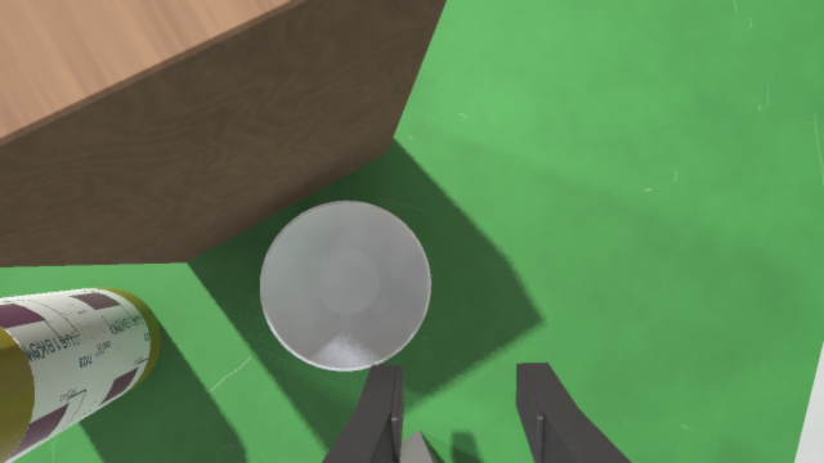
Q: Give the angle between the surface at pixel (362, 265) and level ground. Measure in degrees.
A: 0°
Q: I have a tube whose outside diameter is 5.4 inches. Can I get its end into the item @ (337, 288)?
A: No
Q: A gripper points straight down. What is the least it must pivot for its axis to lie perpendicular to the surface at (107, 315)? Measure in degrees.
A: 90°
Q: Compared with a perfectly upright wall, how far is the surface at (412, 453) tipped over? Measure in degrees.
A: 0°
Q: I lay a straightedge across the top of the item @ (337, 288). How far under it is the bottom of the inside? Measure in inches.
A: 1.7 inches
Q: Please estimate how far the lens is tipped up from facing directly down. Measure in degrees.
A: 9°
